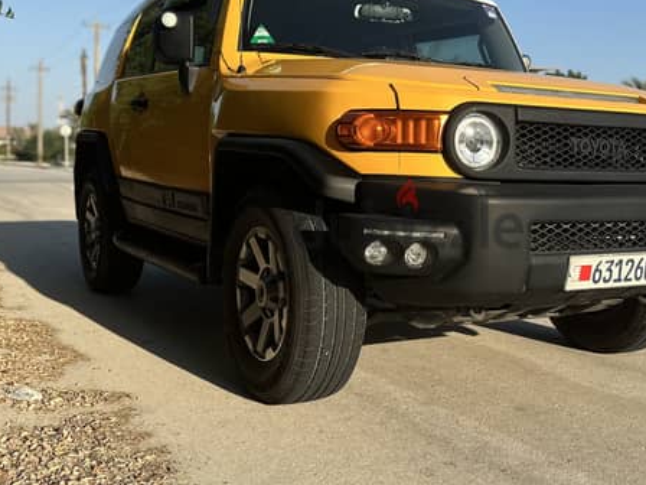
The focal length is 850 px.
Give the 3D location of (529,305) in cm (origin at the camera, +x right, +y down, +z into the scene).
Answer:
(84, 25, 340)

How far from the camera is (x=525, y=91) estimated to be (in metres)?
3.40

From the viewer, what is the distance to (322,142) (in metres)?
3.36

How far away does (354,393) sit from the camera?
4063mm

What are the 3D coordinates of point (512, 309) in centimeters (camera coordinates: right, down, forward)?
(78, 28, 348)

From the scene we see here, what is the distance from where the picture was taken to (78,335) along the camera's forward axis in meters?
5.41

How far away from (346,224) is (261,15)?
5.57 ft

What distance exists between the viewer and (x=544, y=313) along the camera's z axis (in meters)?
3.76

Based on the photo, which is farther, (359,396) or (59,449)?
(359,396)

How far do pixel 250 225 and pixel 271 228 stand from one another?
0.23 metres

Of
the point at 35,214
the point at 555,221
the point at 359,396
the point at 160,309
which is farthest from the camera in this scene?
the point at 35,214

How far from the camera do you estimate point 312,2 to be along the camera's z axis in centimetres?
456

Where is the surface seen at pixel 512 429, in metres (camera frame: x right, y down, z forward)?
(0.79, 0.78, 3.55)

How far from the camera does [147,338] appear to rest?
5294 millimetres

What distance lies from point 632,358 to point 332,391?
1.94 m

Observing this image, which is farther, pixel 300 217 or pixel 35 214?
pixel 35 214

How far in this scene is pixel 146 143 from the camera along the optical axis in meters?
5.43

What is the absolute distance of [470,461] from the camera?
10.5 ft

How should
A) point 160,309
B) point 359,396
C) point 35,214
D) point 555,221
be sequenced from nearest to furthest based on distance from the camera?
point 555,221 < point 359,396 < point 160,309 < point 35,214

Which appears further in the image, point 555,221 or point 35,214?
point 35,214

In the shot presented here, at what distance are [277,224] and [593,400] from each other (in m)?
1.70

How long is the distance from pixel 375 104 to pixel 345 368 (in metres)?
1.12

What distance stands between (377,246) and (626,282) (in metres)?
1.11
